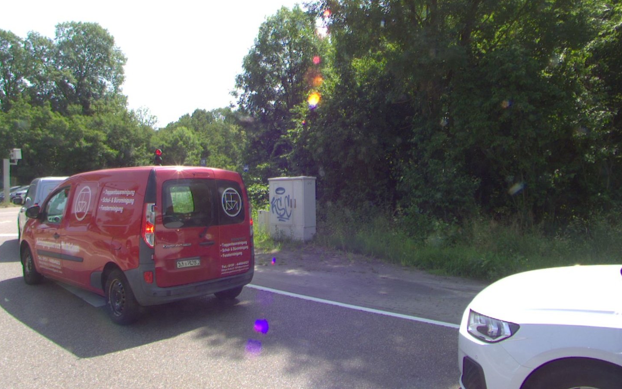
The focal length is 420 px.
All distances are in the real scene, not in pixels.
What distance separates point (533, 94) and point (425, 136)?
115 inches

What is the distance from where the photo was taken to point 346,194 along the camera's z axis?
13551 millimetres

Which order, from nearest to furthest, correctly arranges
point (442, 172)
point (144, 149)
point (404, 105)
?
point (442, 172) < point (404, 105) < point (144, 149)

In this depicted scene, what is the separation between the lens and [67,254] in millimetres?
5585

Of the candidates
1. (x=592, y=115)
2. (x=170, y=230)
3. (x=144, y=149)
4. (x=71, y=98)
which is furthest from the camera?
(x=71, y=98)

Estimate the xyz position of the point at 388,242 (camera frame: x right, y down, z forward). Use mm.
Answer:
(1769, 1065, 9906)

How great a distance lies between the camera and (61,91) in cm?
5906

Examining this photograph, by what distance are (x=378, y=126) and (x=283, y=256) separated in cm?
627

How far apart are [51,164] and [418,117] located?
47463mm

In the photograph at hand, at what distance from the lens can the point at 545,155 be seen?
1253 cm

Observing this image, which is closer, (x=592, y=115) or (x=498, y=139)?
(x=498, y=139)

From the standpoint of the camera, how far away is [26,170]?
45426mm

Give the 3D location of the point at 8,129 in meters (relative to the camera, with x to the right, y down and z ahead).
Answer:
(-33.12, -6.77, 44.21)

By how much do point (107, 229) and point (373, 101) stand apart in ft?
35.1

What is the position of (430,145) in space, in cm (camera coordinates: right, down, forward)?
(318, -126, 1155)

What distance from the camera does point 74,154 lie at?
4769 cm

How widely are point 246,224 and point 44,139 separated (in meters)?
50.6

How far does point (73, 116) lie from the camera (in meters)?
50.7

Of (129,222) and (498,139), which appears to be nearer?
(129,222)

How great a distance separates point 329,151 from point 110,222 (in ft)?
28.1

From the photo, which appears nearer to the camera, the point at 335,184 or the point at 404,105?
the point at 335,184

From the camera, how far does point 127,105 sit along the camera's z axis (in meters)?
71.2

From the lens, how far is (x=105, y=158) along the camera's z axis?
165 ft
